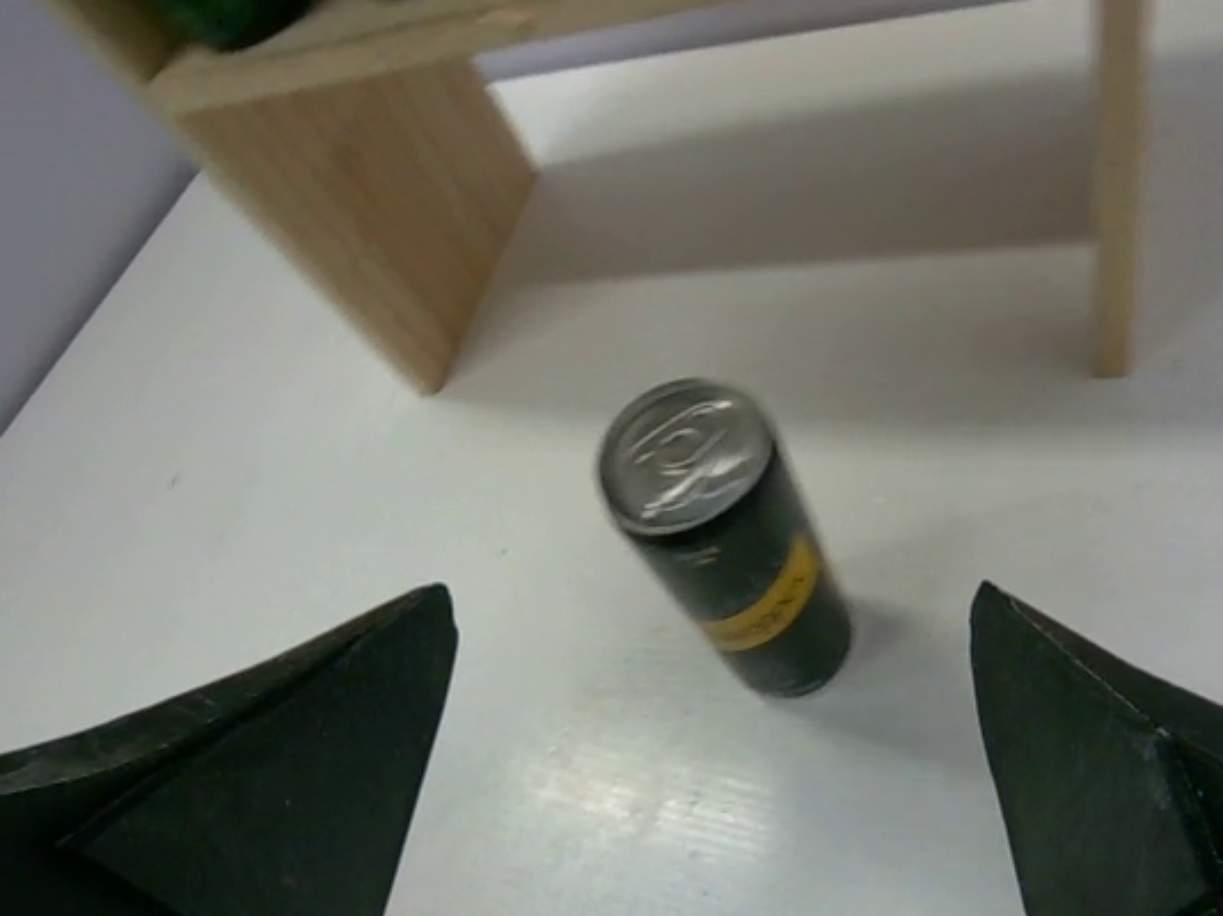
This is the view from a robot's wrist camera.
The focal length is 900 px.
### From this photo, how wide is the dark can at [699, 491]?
Roughly 51 millimetres

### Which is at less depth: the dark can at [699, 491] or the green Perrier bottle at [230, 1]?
The dark can

